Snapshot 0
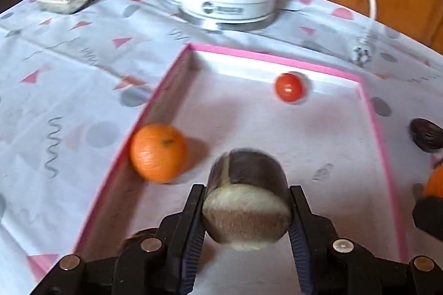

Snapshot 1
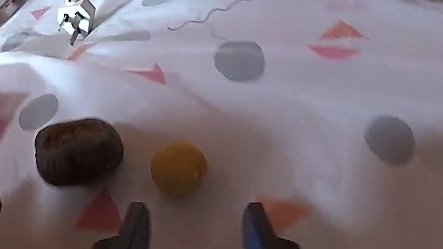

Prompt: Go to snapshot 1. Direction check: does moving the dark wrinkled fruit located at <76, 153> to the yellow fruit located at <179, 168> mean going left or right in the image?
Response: Right.

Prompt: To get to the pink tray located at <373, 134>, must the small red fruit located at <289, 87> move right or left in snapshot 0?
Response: Right.

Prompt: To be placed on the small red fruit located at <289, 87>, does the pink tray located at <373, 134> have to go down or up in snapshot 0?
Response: Up.

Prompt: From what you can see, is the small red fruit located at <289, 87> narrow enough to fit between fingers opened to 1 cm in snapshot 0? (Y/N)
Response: N.

